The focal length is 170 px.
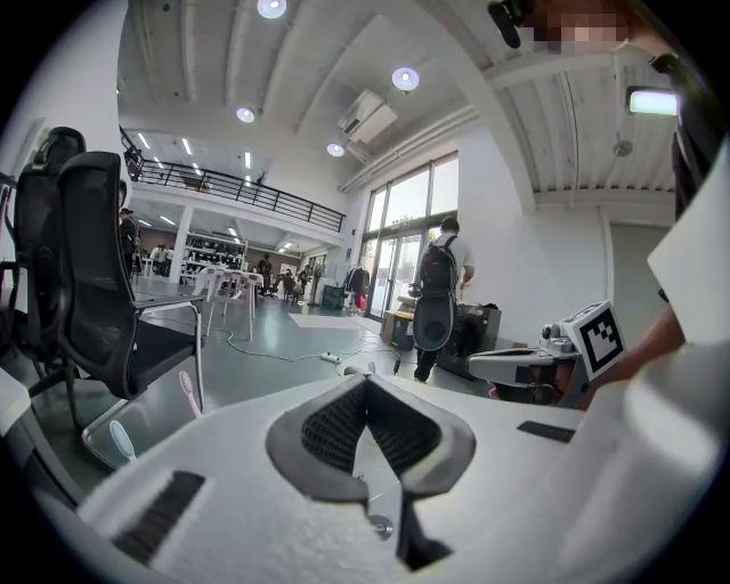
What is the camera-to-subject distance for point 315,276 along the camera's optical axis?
571.2 cm

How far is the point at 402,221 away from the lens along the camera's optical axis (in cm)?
438.4

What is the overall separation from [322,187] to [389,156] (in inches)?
105.52

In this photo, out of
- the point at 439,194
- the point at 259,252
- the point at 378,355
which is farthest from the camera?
the point at 259,252

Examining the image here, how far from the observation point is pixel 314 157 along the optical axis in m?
5.09

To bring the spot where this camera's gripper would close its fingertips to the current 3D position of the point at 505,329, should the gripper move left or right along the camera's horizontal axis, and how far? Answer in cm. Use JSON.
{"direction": "right", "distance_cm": 195.2}

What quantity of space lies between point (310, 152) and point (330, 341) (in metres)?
6.32

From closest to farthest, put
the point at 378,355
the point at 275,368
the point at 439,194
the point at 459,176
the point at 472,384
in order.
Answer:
the point at 275,368, the point at 472,384, the point at 378,355, the point at 459,176, the point at 439,194

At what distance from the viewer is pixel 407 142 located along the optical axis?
3520 mm

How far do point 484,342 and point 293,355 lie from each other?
2.07m

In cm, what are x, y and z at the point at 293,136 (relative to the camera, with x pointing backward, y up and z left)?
(-445.7, 525.4, 240.7)

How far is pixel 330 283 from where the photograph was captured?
19.006ft

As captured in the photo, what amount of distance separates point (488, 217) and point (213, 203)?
6.78 meters

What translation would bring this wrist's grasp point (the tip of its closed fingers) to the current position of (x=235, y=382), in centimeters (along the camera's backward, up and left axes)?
(-83.7, -59.3, 90.4)

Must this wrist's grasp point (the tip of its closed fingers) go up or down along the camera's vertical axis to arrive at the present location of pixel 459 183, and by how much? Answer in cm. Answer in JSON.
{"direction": "up", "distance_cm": 214.1}

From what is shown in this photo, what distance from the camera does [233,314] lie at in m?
2.49

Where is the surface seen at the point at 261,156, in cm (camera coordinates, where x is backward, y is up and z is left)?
(-427.0, 434.2, 333.4)

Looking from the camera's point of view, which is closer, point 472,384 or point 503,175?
point 472,384

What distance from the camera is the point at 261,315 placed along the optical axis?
2.89 meters

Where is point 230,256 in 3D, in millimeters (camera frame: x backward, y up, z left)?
(-4416, 1032, 4046)

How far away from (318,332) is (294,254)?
493.6 cm

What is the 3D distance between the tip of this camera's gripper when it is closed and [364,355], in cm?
209.5

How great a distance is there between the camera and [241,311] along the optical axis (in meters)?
2.74

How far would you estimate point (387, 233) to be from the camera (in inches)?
186.60

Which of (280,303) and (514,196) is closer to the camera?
(514,196)

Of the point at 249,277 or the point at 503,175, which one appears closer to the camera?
the point at 249,277

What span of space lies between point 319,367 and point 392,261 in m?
3.48
